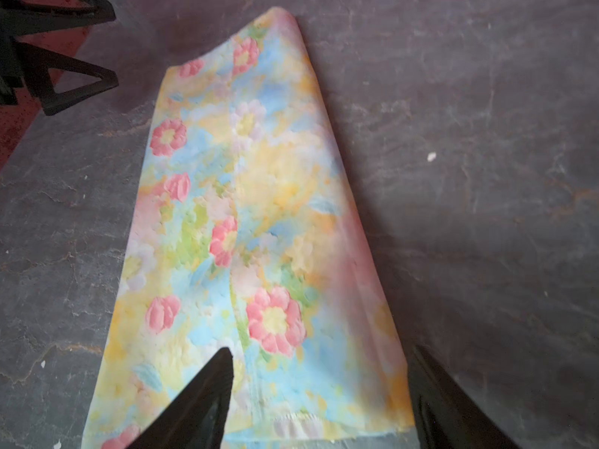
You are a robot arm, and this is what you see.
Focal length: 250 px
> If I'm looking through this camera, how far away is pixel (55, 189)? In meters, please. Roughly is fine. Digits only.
0.38
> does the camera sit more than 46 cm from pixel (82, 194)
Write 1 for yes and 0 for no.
0
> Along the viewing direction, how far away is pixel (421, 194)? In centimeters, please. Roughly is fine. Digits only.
19
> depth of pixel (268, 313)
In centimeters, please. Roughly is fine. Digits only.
17
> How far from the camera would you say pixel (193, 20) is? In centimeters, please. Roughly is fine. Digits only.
40
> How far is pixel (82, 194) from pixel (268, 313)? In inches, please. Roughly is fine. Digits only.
13
